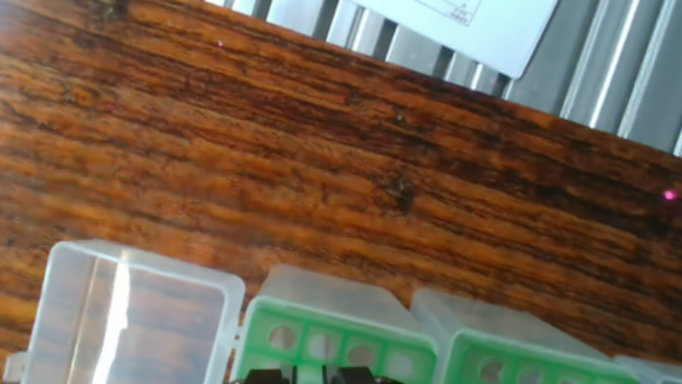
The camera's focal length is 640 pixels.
[request] What's the length of the vector from pixel (x=263, y=337) to pixel (x=303, y=119) (cm)?
[reply] 17.0 centimetres
[request] What's the length of the vector from pixel (x=437, y=353) to pixel (x=612, y=50) (cm)?
[reply] 24.5 centimetres
[request] What's the length of the vector from pixel (x=552, y=291) to pixel (x=13, y=187) (cm)?
[reply] 35.1 centimetres
